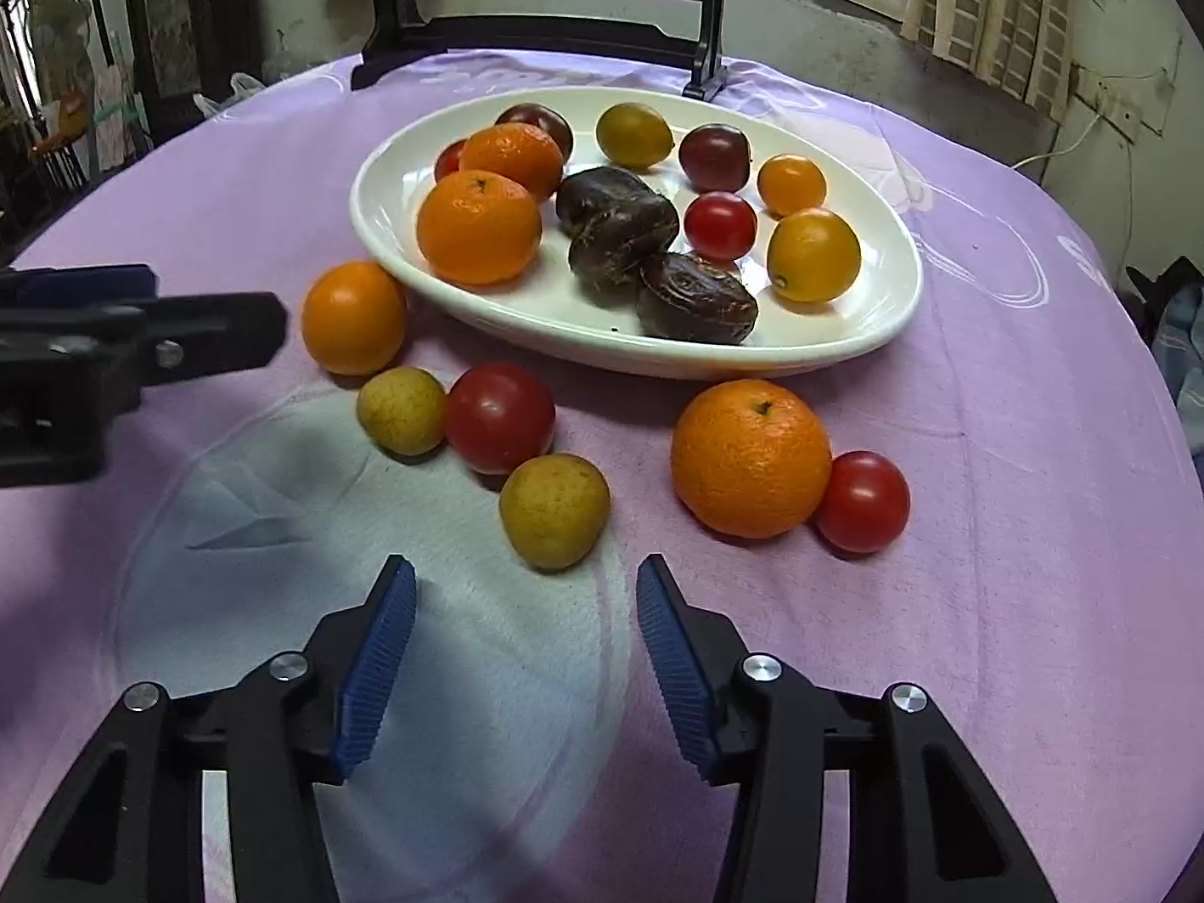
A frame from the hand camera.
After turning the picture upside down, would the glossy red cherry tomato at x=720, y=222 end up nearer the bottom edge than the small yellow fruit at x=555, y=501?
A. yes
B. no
A.
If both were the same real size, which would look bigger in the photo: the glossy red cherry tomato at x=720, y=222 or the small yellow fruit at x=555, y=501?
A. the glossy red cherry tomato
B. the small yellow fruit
B.
